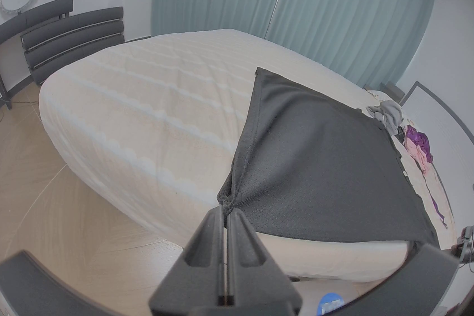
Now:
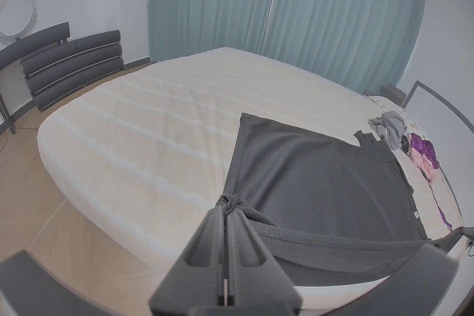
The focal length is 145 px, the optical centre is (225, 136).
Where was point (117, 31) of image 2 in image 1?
[120, 8]
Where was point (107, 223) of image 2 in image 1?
[112, 160]
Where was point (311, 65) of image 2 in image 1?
[314, 55]
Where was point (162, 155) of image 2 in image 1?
[176, 100]
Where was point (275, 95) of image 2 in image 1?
[280, 70]
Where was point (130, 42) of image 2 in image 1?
[132, 20]
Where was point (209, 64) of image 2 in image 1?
[216, 40]
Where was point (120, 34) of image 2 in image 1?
[123, 10]
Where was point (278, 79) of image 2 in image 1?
[283, 60]
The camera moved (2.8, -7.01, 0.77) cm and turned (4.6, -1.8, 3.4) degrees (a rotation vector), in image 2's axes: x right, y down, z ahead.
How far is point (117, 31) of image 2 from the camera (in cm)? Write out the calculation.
In image 1: (120, 8)
Lens distortion: too large to triangulate
Estimated depth ≈ 126.1 cm
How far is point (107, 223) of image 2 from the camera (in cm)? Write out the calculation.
In image 1: (112, 160)
Lens distortion: too large to triangulate
Estimated depth ≈ 15.0 cm
